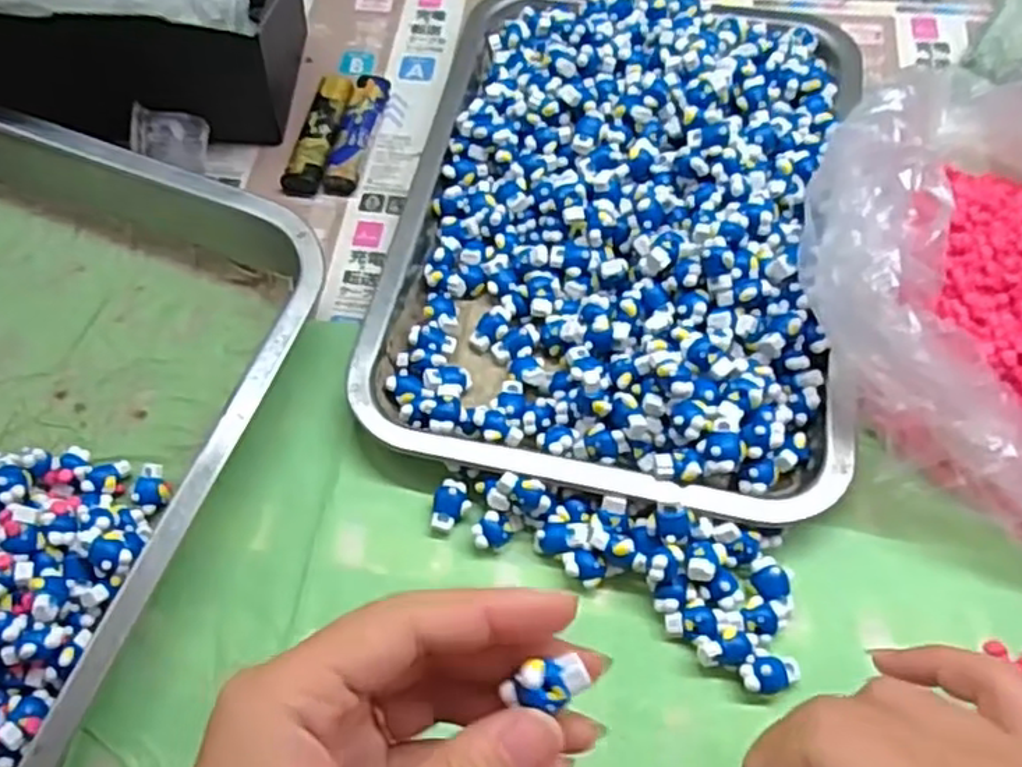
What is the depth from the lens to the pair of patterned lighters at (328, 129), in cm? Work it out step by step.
Opposite edges: (357, 77), (313, 197)
Physical span across the view ≈ 7.1 cm
Span in pixels = √((357 - 313)² + (197 - 77)²) = 128 px
Focal length ≈ 820 px
Depth = focal length · physical span / span in pixels = 820 · 7.1 / 128 = 45.5 cm
